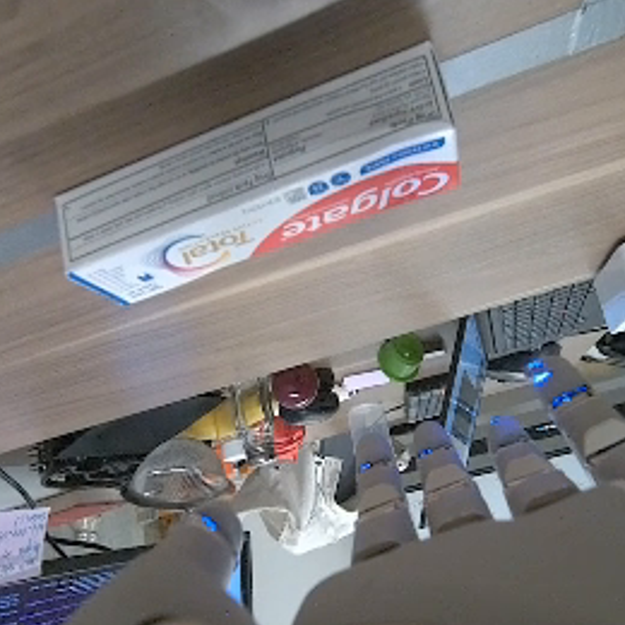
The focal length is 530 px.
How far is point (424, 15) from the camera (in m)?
0.160
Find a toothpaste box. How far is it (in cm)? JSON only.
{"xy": [342, 155], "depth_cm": 17.0}
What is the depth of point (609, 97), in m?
0.218
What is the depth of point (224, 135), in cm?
18.0
